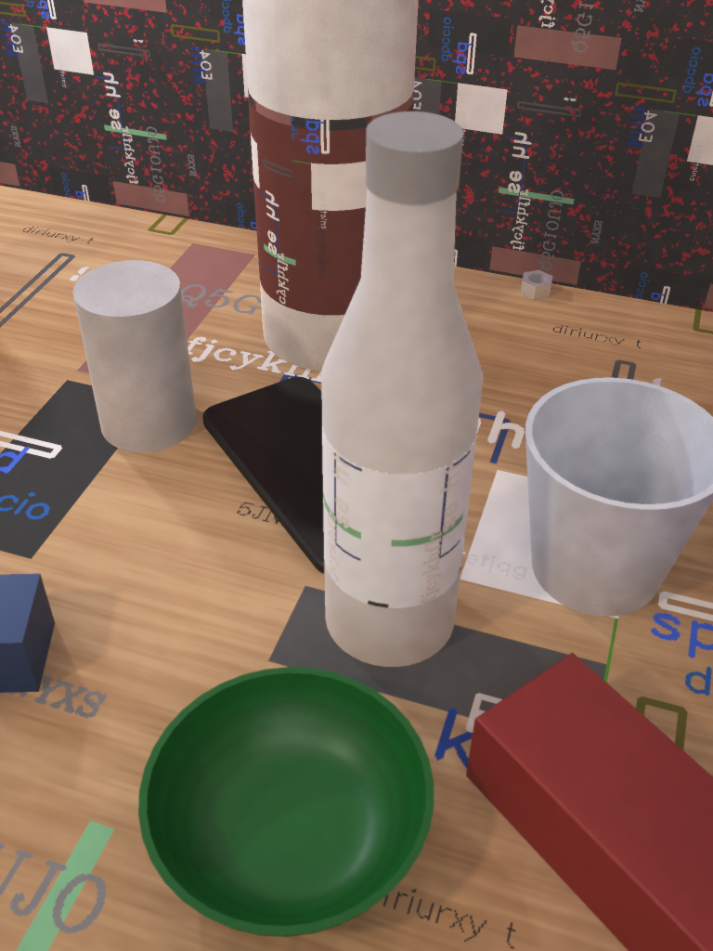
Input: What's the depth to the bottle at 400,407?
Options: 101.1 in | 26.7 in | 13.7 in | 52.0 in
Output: 13.7 in
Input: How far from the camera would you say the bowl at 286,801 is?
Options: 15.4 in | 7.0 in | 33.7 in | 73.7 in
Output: 15.4 in
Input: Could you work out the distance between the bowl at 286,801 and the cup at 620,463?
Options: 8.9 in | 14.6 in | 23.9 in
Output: 8.9 in
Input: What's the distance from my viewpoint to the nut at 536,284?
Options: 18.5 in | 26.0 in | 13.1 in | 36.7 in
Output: 26.0 in
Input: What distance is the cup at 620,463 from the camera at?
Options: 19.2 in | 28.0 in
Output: 19.2 in
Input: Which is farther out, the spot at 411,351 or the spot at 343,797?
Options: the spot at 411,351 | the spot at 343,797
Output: the spot at 343,797
